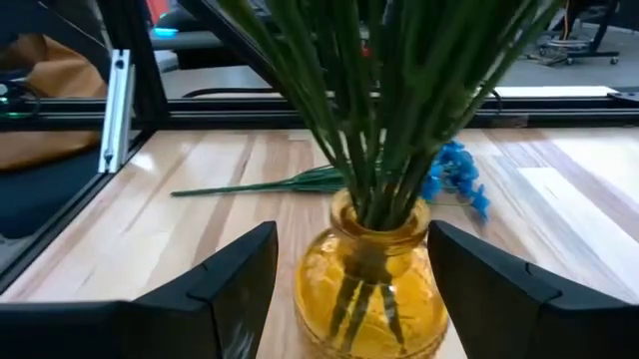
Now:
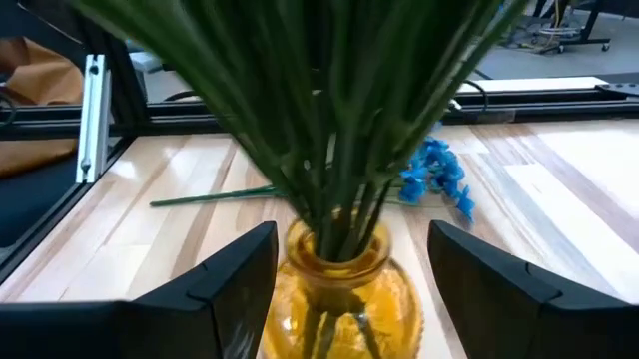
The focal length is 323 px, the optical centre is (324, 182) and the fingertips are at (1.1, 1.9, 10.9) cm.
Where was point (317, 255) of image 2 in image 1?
[360, 223]
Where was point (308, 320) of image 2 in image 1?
[342, 290]
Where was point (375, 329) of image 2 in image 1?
[399, 311]
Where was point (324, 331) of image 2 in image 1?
[359, 301]
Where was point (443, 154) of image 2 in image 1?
[459, 154]
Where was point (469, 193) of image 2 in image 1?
[484, 192]
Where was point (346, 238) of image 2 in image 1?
[390, 209]
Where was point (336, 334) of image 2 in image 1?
[369, 306]
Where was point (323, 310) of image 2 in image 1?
[361, 278]
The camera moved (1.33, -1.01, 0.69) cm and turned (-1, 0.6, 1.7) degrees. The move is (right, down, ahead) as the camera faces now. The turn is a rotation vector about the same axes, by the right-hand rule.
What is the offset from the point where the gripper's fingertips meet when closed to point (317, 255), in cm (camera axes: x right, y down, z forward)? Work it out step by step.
Same point in image 1: (360, 223)
Lens distortion: small
Without the rotation = (360, 223) rotated by (1, -0.6, -1.7) degrees = (358, 216)
Disparity in x = 358 - 317 = 41 px
Pixels from centre = 358 - 324 = 34 px
Depth = (focal length · move right - pixels from centre · move ahead) / disparity = (323 · 1.33 - 34 · 0.69) / 41 = (429.59 - 23.46) / 41 = 406.13 / 41 = 9.9 cm
Right of the camera = (x - centre x) · depth / focal length = (317 - 324) · 9.9 / 323 = -0.2 cm
Down from the camera = (y - centre y) · depth / focal length = (255 - 182) · 9.9 / 323 = 2.2 cm
From the fingertips = (right, down, depth) - fingertips = (-0.2, 2.2, 9.9) - (1.1, 1.9, 10.9) = (-1.3, 0.3, -1.0) cm
Between the fingers? yes
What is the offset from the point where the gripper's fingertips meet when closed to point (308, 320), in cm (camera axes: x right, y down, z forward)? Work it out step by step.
Same point in image 1: (342, 290)
Lens distortion: small
Without the rotation = (342, 290) rotated by (1, -0.6, -1.7) degrees = (342, 283)
Disparity in y = 283 - 320 = -37 px
Pixels from centre = 283 - 182 = 101 px
Depth = (focal length · move down - pixels from centre · move ahead) / disparity = (323 · (-1.01) - 101 · 0.69) / (-37) = (-326.23 - 69.69) / (-37) = -395.92 / (-37) = 10.7 cm
Right of the camera = (x - centre x) · depth / focal length = (308 - 324) · 10.7 / 323 = -0.5 cm
Down from the camera = (y - centre y) · depth / focal length = (320 - 182) · 10.7 / 323 = 4.6 cm
From the fingertips = (right, down, depth) - fingertips = (-0.5, 4.6, 10.7) - (1.1, 1.9, 10.9) = (-1.6, 2.7, -0.2) cm
Between the fingers? no
